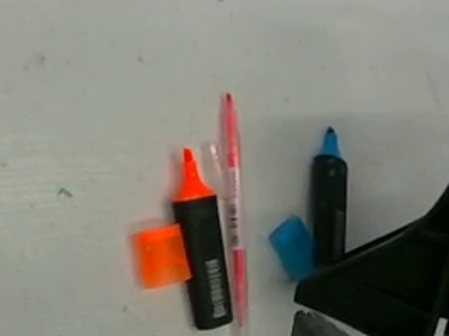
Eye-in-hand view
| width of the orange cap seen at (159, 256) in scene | 29 mm. |
